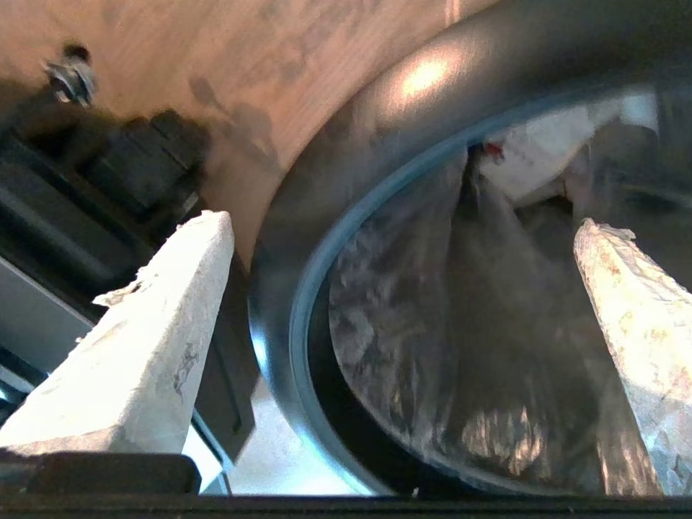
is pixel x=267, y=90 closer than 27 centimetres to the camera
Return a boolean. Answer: false
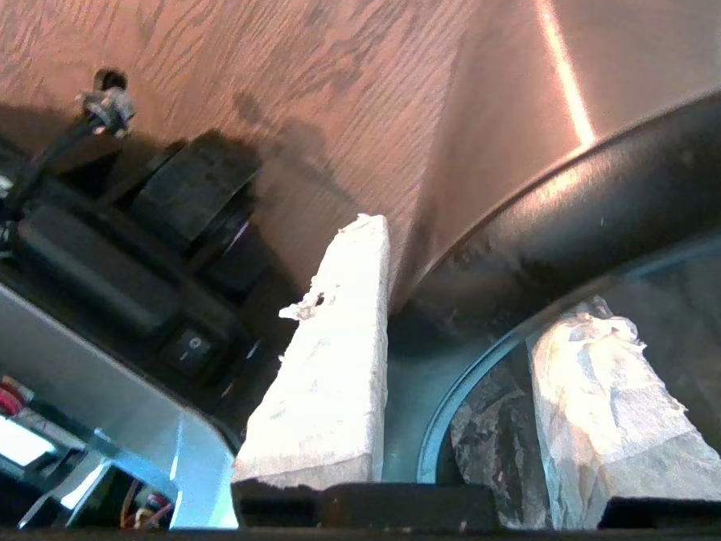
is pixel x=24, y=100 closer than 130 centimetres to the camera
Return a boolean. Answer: true
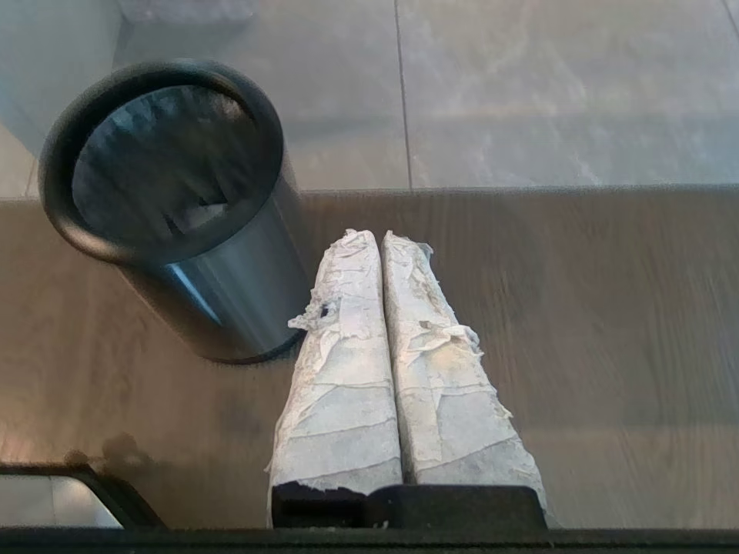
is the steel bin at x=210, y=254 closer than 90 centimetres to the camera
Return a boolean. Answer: true
